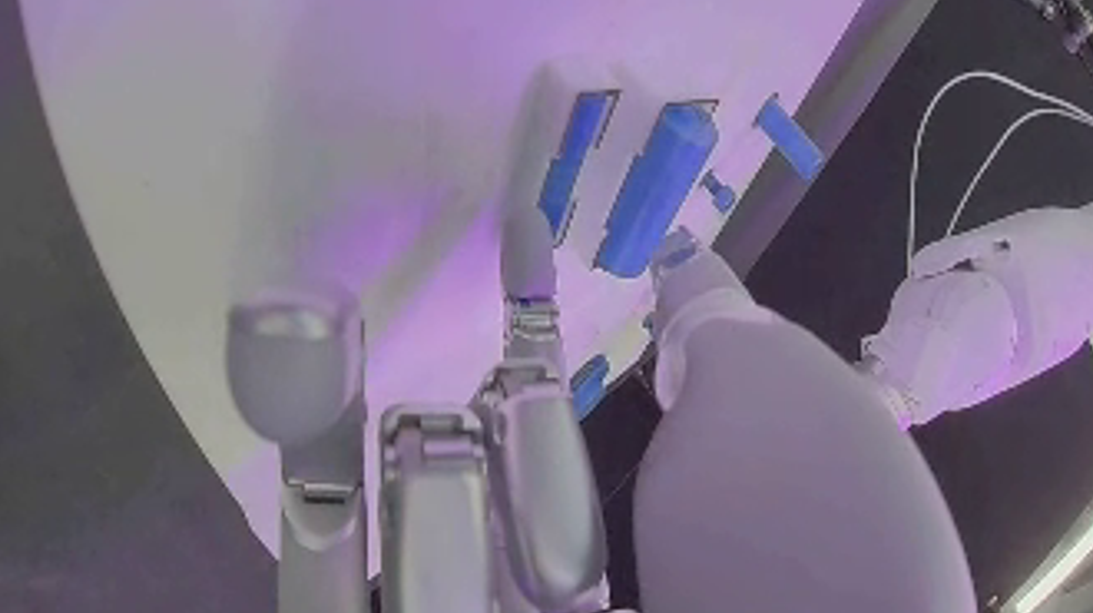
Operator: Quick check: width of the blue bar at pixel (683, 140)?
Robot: roughly 21 millimeters
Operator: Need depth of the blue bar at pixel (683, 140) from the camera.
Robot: Somewhere near 141 millimeters.
